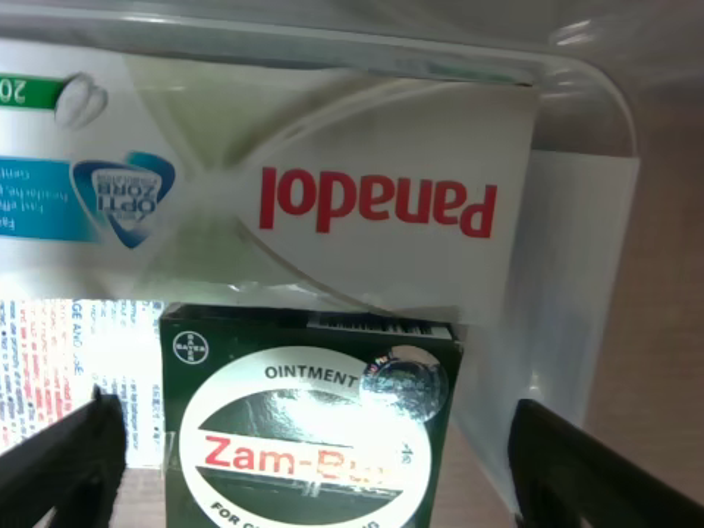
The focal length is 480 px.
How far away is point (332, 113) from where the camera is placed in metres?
0.09

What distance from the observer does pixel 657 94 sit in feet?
0.52

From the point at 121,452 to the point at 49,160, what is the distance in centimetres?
5.8

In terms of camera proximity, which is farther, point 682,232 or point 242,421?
point 682,232

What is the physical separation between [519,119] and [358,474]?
85mm

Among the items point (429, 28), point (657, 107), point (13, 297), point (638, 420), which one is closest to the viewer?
point (13, 297)

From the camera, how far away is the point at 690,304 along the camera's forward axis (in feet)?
0.59

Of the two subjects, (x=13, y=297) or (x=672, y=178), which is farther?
(x=672, y=178)

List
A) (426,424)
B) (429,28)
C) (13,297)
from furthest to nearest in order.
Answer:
(429,28) > (426,424) > (13,297)

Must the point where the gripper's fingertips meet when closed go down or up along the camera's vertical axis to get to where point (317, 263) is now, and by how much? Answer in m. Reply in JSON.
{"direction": "up", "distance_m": 0.035}

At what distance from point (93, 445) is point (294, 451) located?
0.04 m

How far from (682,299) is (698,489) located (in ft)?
0.28

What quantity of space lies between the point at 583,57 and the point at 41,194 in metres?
0.15

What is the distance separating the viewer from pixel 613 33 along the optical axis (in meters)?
0.15

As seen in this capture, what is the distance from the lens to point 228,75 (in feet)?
0.28

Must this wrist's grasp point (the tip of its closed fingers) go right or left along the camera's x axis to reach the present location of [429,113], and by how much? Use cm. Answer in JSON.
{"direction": "right", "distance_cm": 2.2}

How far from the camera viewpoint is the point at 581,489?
7.4 cm

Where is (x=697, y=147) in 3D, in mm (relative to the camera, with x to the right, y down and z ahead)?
(114, -39, 165)

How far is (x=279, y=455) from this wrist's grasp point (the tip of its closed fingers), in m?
0.02

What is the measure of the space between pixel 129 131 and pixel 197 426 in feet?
0.21

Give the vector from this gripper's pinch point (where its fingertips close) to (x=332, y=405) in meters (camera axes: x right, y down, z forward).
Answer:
(0.003, -0.003, 0.011)

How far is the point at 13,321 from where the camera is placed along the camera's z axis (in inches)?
4.46

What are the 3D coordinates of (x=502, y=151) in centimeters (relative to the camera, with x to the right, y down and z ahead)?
(2.9, -2.2, 9.6)

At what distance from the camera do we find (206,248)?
91mm

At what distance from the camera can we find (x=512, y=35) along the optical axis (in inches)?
5.59

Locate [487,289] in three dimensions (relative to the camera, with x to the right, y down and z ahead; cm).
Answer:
(2.8, 0.5, 10.3)

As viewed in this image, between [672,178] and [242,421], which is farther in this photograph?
[672,178]
